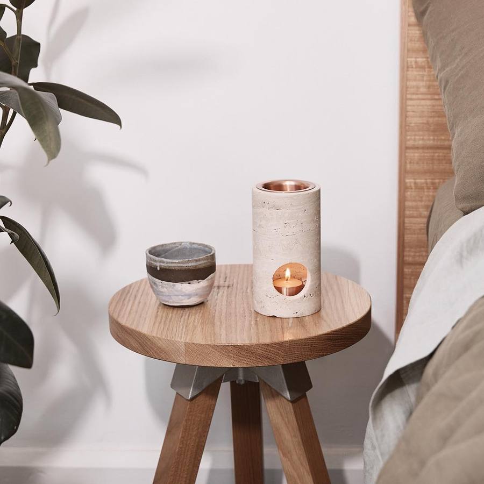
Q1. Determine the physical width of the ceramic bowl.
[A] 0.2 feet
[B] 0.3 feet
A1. [B] 0.3 feet

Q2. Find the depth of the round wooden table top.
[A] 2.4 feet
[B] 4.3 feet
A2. [B] 4.3 feet

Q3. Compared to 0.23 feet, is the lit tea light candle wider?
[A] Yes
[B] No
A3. [B] No

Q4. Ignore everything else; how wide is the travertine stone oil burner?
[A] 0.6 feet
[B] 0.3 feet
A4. [B] 0.3 feet

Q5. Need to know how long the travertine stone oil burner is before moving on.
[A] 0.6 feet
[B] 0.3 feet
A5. [A] 0.6 feet

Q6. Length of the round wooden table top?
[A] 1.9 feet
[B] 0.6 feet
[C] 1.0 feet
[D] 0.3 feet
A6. [C] 1.0 feet

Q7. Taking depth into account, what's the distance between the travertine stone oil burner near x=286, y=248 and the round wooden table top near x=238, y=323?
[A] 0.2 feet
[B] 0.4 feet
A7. [B] 0.4 feet

